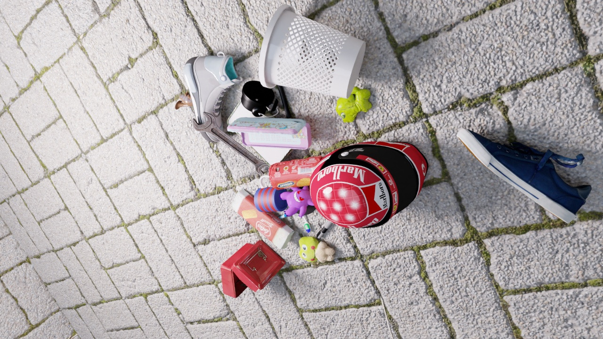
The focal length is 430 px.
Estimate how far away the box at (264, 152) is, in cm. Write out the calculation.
Edge pixels: (232, 112), (282, 159)
Physical span ≈ 19.9 cm
Span in pixels = √((282 - 232)² + (159 - 112)²) = 69 px
Depth = focal length × physical span / span in pixels = 430 × 19.9 / 69 = 124.0 cm
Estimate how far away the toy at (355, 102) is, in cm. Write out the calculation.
Edge pixels: (337, 114), (369, 90)
Physical span ≈ 9.9 cm
Span in pixels = √((369 - 337)² + (114 - 90)²) = 40 px
Depth = focal length × physical span / span in pixels = 430 × 9.9 / 40 = 106.4 cm
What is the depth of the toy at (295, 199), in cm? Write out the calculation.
Edge pixels: (281, 198), (311, 198)
Physical span ≈ 8.5 cm
Span in pixels = 311 - 281 = 30 px
Depth = focal length × physical span / span in pixels = 430 × 8.5 / 30 = 121.8 cm
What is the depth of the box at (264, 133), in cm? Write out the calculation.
Edge pixels: (227, 130), (311, 134)
Physical span ≈ 22.3 cm
Span in pixels = √((311 - 227)² + (134 - 130)²) = 84 px
Depth = focal length × physical span / span in pixels = 430 × 22.3 / 84 = 114.2 cm
